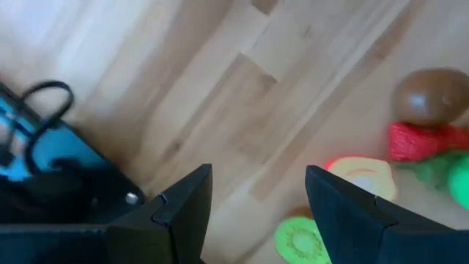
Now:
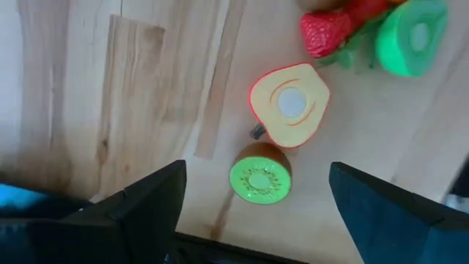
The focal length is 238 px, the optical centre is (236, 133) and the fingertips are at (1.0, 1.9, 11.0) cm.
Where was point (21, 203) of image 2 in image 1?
[86, 160]
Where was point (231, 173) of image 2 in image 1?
[281, 225]
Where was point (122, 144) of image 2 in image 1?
[192, 151]
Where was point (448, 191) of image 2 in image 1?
out of view
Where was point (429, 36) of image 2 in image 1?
out of view
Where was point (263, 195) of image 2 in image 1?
[299, 257]
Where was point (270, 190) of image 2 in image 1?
[308, 256]
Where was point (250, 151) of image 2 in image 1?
[306, 212]
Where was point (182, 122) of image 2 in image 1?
[253, 159]
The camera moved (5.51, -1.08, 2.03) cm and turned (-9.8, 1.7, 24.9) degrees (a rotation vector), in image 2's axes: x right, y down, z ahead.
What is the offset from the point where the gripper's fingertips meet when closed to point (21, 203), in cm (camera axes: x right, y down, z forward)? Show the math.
Match in image 1: (86, 160)
Lens distortion: small
Without the rotation = (86, 160) rotated by (9.8, -1.7, -24.9) degrees = (97, 182)
Shift in x = 97 - 21 = 76 px
Pixels from centre = 97 - 236 = -139 px
Depth = (focal length * move right - pixels from centre * move ahead) / shift = (238 * 5.51 - (-139) * 2.03) / 76 = (1311.38 - (-282.17)) / 76 = 1593.55 / 76 = 21.0 cm
Right of the camera ≈ -19.2 cm
Down from the camera ≈ 6.2 cm
Offset = (right, down, depth) - fingertips = (-19.2, 6.2, 21.0) - (1.0, 1.9, 11.0) = (-20.2, 4.3, 10.0) cm
Between the fingers? no
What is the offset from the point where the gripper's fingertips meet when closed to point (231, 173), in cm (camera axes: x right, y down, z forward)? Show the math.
Match in image 1: (281, 225)
Lens distortion: small
Without the rotation = (281, 225) rotated by (9.8, -1.7, -24.9) degrees = (297, 157)
Shift in x = 297 - 231 = 66 px
Pixels from centre = 297 - 236 = 61 px
Depth = (focal length * move right - pixels from centre * move ahead) / shift = (238 * 5.51 - 61 * 2.03) / 66 = (1311.38 - 123.83) / 66 = 1187.55 / 66 = 18.0 cm
Right of the camera = (x - centre x) * depth / focal length = (231 - 236) * 18.0 / 238 = -0.4 cm
Down from the camera = (y - centre y) * depth / focal length = (173 - 133) * 18.0 / 238 = 3.0 cm
Offset = (right, down, depth) - fingertips = (-0.4, 3.0, 18.0) - (1.0, 1.9, 11.0) = (-1.4, 1.1, 7.0) cm
Between the fingers? no
